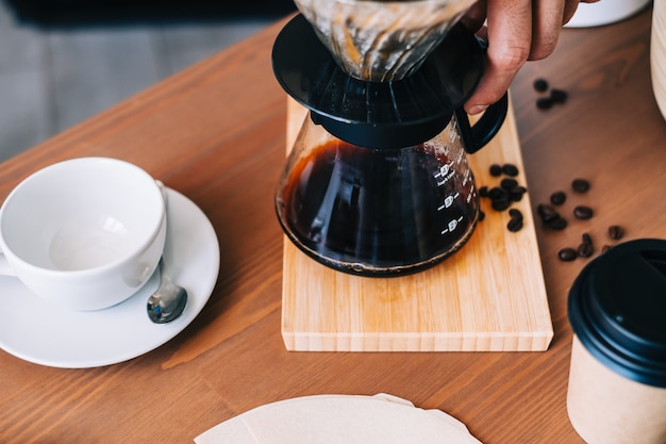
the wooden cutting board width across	163 mm
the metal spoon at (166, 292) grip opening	24 mm
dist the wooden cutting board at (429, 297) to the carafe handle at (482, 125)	113 mm
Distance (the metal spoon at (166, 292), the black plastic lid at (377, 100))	180 mm
